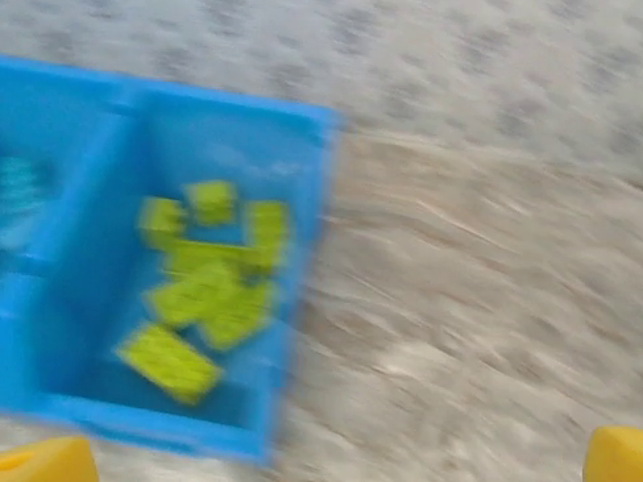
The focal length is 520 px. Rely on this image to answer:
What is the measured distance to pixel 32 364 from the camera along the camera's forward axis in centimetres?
29.2

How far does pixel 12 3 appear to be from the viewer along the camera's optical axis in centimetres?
49.6

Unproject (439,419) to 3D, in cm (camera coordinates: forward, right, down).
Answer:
(36.5, 8.5, 12.9)

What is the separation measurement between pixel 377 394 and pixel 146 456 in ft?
0.540

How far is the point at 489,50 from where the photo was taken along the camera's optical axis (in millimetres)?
460

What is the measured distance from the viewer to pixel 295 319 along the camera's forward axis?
1.333ft

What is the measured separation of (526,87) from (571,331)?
229 millimetres

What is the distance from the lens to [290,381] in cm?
37.6

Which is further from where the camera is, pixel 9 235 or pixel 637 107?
pixel 637 107

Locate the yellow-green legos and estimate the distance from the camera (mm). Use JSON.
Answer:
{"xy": [207, 294], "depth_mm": 394}

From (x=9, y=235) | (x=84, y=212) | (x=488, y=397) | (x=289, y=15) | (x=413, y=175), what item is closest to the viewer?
(x=84, y=212)

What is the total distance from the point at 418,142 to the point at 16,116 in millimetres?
364

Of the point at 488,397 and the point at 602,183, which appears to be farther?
the point at 602,183

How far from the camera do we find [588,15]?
1.378 feet

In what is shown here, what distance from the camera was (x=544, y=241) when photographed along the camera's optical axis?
466 millimetres

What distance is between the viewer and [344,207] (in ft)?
1.560

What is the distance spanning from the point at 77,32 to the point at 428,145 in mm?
364

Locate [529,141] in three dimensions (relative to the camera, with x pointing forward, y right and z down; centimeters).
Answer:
(53.1, 21.5, -10.3)
